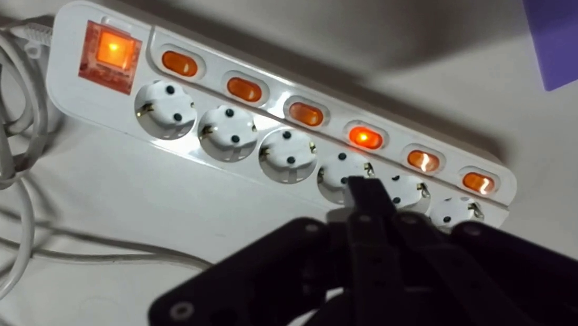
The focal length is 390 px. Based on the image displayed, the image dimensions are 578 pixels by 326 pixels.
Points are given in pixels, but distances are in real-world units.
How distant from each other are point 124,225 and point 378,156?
21.9cm

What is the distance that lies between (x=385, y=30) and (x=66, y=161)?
0.260 metres

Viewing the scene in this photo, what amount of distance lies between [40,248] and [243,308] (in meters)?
0.300

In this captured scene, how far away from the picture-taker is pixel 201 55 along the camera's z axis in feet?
0.773

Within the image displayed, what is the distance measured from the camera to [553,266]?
10.2 centimetres

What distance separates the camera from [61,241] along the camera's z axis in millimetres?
337

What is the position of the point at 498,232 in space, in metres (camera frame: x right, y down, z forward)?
(0.066, 0.022, 0.120)

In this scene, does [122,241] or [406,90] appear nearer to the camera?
[406,90]

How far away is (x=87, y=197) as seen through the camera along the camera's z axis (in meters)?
0.319

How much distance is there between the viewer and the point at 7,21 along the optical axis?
268 mm

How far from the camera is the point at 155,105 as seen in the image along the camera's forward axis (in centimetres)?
26.3

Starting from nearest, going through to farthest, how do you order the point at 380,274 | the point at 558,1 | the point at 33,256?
1. the point at 380,274
2. the point at 558,1
3. the point at 33,256

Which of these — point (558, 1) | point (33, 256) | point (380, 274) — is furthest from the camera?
point (33, 256)

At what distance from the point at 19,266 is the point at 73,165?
0.285 feet

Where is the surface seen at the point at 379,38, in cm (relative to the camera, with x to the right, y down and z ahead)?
(6.2, -8.5, 26.0)

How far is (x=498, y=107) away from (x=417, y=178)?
0.082 metres

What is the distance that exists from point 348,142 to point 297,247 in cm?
15.3

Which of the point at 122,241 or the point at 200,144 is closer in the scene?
the point at 200,144

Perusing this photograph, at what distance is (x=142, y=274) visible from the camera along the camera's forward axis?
34.6 centimetres

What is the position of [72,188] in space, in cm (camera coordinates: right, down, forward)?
(-17.5, 2.1, 31.6)

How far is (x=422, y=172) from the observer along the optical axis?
261 millimetres

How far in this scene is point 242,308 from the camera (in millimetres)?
89

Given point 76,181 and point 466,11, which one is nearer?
point 466,11
